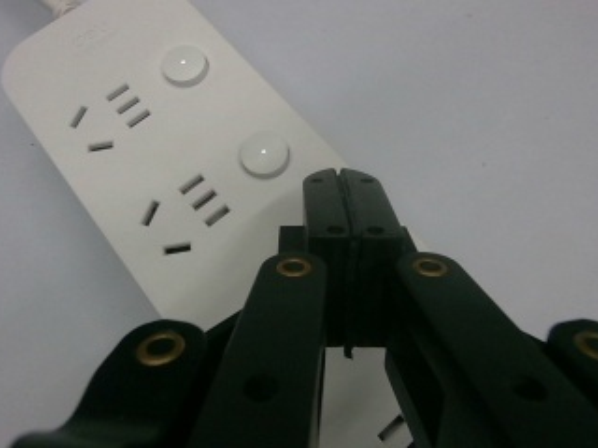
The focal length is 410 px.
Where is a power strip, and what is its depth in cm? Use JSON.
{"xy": [182, 148], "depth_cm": 12.4}
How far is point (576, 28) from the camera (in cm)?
17.3
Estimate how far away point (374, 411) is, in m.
0.090
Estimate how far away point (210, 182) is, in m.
0.120
